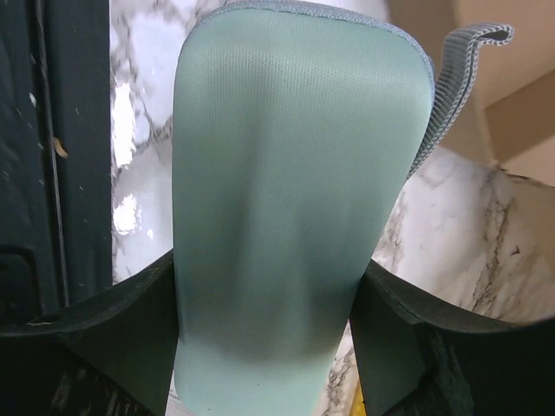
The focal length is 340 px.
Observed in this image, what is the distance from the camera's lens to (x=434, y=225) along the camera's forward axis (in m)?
0.274

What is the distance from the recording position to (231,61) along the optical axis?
0.082 metres

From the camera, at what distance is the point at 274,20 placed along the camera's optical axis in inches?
3.28

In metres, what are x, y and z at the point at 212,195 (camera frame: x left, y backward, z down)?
(0.020, -0.101, -0.004)

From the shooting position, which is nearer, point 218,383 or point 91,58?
point 218,383

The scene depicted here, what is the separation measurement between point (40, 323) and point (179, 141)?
0.056 meters

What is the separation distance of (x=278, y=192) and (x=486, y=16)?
8.17 inches

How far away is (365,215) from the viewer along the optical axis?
10.4 cm

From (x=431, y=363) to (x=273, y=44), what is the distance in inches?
3.12

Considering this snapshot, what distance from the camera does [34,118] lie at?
19.2 cm

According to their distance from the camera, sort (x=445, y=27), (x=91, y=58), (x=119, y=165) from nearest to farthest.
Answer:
(x=445, y=27)
(x=91, y=58)
(x=119, y=165)

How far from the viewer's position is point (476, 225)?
0.924 feet

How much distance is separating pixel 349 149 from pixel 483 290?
298 mm

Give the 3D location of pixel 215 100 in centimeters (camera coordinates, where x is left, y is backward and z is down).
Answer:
(1.6, -8.7, -2.8)

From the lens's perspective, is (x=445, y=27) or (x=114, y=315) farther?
(x=445, y=27)

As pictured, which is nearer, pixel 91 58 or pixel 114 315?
pixel 114 315

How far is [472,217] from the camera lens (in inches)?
10.93

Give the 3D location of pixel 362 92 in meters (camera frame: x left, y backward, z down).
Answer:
(-0.021, -0.086, -0.030)

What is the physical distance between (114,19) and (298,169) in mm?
153

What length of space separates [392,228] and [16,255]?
0.867 ft

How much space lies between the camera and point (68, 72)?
0.609 feet

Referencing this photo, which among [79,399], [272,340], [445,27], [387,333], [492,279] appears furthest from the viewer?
[492,279]

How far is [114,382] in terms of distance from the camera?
80 millimetres
